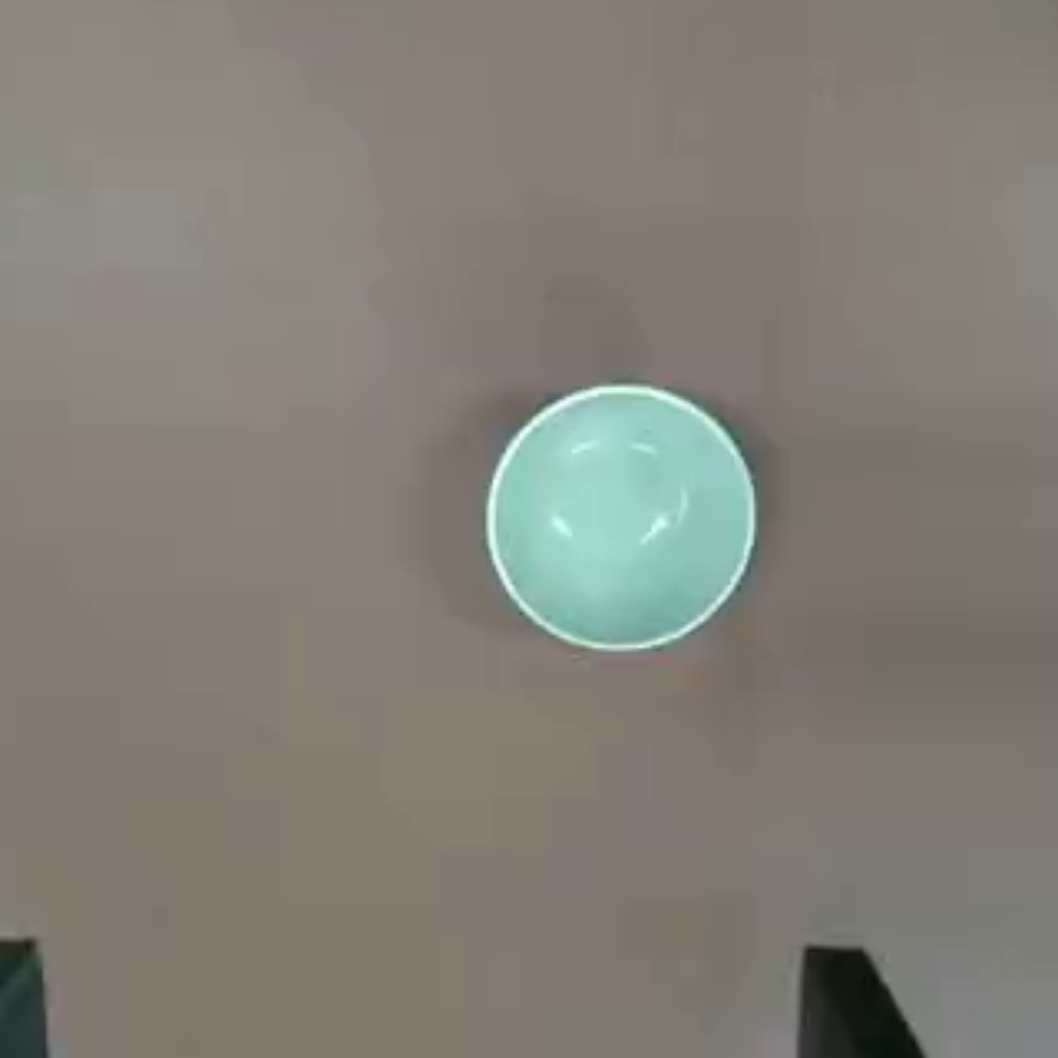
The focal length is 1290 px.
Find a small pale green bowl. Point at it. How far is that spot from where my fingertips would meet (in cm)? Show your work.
Where the fingertips would meet: pixel (430, 966), depth: about 15.6 cm
Small pale green bowl: pixel (619, 500), depth: about 61.5 cm
Forward = object depth - fingertip depth = 61.5 - 15.6 = 45.9 cm
Right of the fingertips: about 6.6 cm
Down from the fingertips: about -7.4 cm
Total distance = sqrt(forward^2 + right^2 + down^2) = sqrt(45.9^2 + 6.6^2 + (-7.4)^2) = 47.0 cm
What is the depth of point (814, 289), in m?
0.611
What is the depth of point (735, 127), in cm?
59.8
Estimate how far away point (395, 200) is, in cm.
60.4
